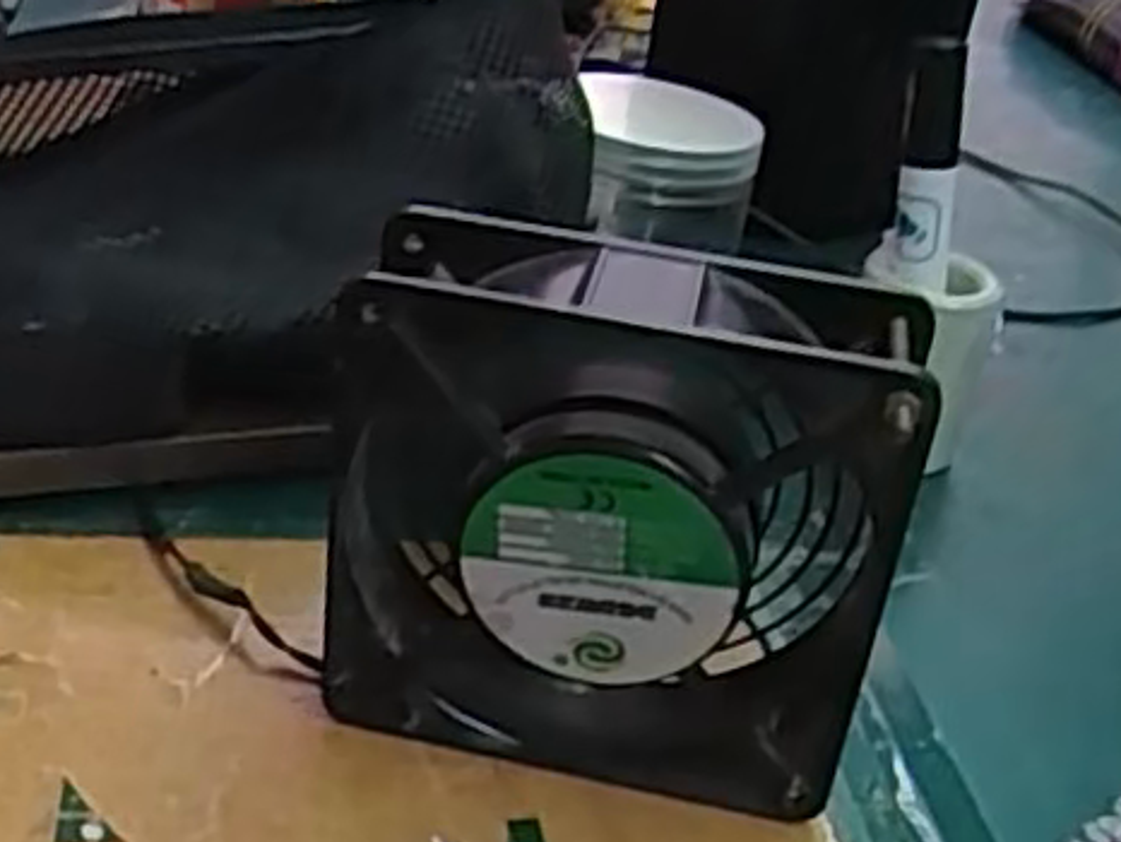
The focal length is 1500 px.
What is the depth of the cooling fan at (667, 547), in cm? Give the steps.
Opposite edges: (335, 420), (903, 548)
Real size ≈ 13.1 cm
Size in the image = √((903 - 335)² + (548 - 420)²) = 582 px
Depth = focal length × real size / size in the image = 1500 × 13.1 / 582 = 33.8 cm
